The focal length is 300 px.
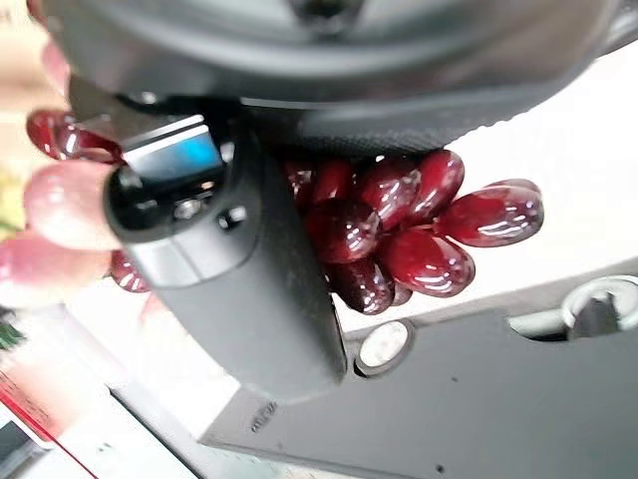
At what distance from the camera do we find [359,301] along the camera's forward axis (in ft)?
0.33

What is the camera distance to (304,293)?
0.07 m

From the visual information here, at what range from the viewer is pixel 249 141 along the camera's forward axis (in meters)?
0.06

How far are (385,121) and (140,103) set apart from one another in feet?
0.15

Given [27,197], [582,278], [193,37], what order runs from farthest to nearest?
1. [582,278]
2. [27,197]
3. [193,37]

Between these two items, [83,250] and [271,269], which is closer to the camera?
[271,269]

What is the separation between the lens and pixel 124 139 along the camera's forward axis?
0.05m

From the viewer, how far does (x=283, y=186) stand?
0.231 ft

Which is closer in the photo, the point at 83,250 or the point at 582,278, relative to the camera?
the point at 83,250

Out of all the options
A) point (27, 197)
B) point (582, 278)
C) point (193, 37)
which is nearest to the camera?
point (193, 37)

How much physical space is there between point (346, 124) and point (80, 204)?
69 millimetres

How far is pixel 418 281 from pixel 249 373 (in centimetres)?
5.7

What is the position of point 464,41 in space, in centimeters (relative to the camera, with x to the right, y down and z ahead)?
(2.1, -2.9, 4.3)

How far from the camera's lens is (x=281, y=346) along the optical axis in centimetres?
7.1

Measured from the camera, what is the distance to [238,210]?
0.05m

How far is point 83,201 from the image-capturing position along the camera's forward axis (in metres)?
0.08

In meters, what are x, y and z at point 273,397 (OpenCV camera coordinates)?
(-0.013, 0.043, 0.086)

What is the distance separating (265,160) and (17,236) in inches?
2.91

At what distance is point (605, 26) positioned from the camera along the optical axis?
0.05m

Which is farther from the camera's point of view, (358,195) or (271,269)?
(358,195)

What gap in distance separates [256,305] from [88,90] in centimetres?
5.0

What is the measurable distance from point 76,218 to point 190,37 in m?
0.06

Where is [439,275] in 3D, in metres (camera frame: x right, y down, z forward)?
(0.038, 0.009, 0.095)
